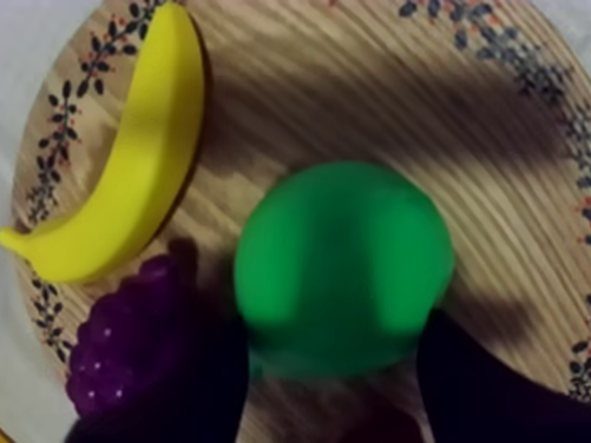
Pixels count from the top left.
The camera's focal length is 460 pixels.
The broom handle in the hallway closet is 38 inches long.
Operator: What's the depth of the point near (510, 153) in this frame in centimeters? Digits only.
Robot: 16.8
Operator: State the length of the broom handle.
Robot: The broom handle is 38 inches long.
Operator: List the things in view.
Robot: A yellow toy banana, a bunch of purple toy grapes, a rounded green object, a patterned wood-grain plate and the dark gripper fingers are in view.
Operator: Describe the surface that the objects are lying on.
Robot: A wood-grain plate with a leafy border
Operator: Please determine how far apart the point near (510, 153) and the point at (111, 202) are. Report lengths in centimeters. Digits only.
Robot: 16.5
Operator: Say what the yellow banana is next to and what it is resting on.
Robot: The banana is next to the purple toy grapes, on a round plate with a wood-grain look.
